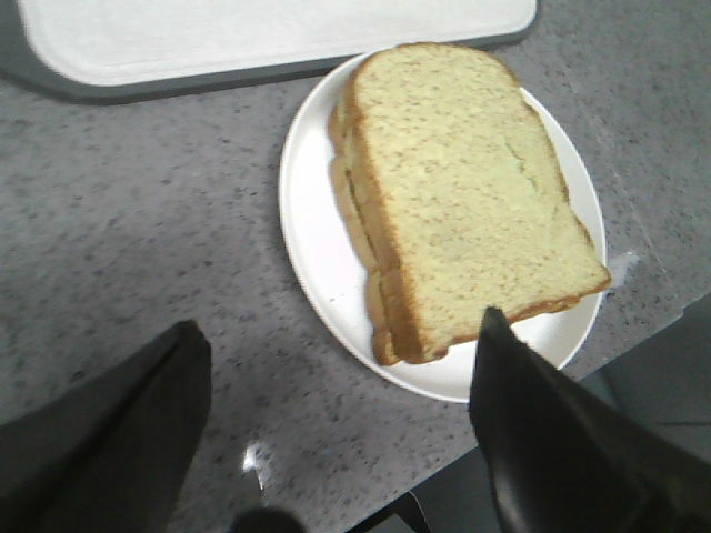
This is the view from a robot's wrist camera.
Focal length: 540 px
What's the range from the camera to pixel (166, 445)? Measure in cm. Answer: 9.1 cm
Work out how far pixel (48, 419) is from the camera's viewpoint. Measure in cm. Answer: 7.4 cm
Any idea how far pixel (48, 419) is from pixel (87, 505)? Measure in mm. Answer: 13 mm
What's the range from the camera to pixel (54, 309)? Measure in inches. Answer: 8.1 in
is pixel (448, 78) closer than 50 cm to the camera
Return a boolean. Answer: True
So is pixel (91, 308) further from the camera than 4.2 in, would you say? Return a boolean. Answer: True
